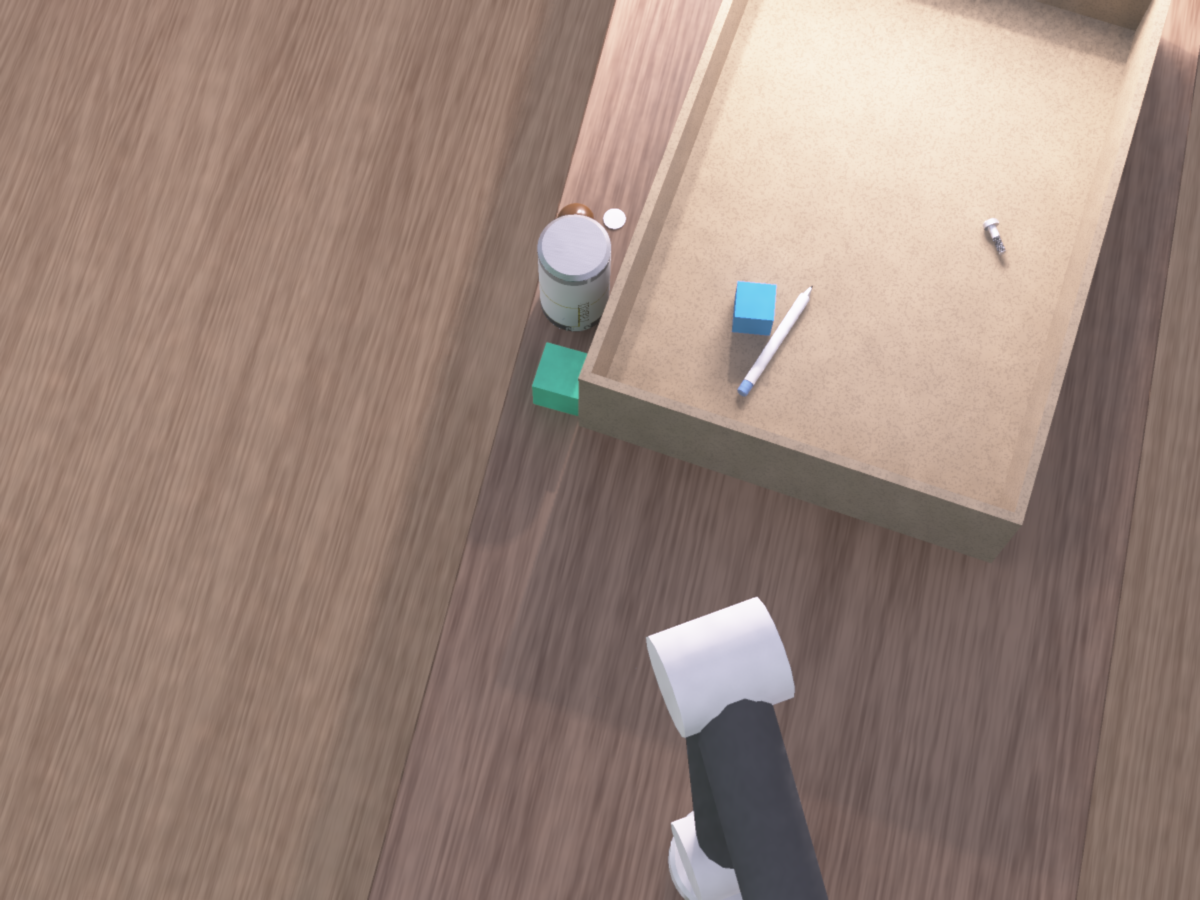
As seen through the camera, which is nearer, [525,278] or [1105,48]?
[1105,48]

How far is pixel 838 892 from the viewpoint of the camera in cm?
151.4

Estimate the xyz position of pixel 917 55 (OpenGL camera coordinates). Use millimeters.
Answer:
(321, 399, -1784)

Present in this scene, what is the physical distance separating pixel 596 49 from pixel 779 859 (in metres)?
1.892

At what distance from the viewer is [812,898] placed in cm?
113.0

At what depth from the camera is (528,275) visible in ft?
8.725

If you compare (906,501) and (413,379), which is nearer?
(906,501)

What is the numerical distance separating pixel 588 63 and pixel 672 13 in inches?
39.27

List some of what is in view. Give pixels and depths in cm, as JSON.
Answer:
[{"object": "can", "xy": [574, 272], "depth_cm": 157.1}, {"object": "bolt", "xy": [994, 234], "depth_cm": 170.7}]

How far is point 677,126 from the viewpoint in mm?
1623

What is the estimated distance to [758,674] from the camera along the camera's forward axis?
1.130 meters

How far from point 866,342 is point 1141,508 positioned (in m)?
1.031

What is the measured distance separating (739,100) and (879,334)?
0.283 meters

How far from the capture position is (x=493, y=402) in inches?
102.02

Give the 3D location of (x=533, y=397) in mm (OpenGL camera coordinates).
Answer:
(-62, 49, -1644)

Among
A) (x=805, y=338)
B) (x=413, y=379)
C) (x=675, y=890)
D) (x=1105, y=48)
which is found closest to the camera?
(x=675, y=890)

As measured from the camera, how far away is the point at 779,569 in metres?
1.609

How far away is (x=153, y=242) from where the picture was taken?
2672 millimetres
